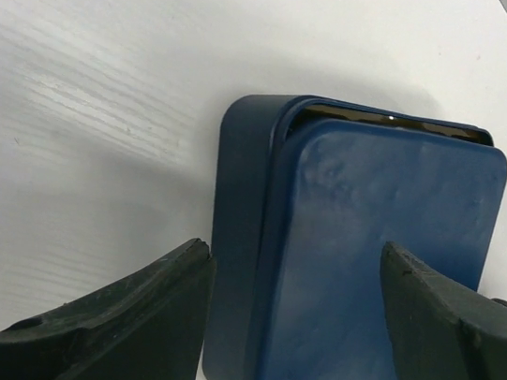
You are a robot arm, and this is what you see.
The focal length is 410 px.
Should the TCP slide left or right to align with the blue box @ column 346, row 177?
right
